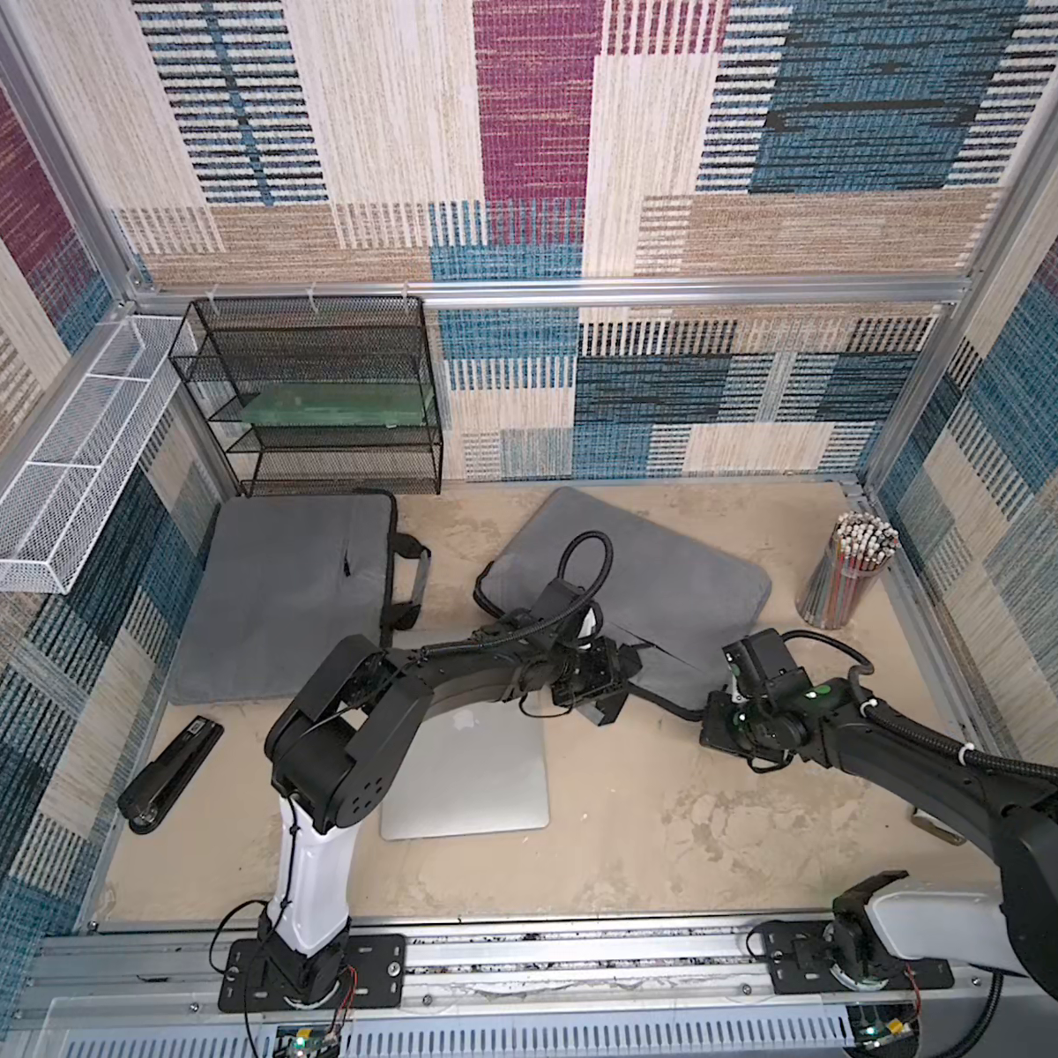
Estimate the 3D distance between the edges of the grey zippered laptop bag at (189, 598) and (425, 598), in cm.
38.0
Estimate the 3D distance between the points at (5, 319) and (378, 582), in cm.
57.0
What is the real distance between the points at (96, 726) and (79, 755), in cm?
3.7
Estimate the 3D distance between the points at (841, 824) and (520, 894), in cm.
41.6
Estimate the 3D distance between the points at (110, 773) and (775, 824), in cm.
88.3
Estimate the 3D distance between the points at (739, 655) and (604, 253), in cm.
58.1
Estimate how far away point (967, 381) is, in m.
1.005
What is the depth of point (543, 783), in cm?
87.6
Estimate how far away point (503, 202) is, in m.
0.875
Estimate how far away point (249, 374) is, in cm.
108.0
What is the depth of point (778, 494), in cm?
123.1
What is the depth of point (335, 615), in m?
1.039
